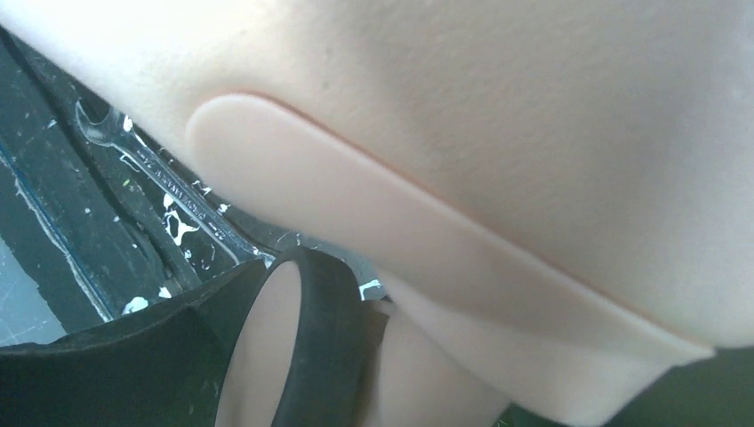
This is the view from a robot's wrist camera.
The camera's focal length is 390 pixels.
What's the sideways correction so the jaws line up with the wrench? left by 8.0 inches
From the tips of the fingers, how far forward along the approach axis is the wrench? 6.4 inches
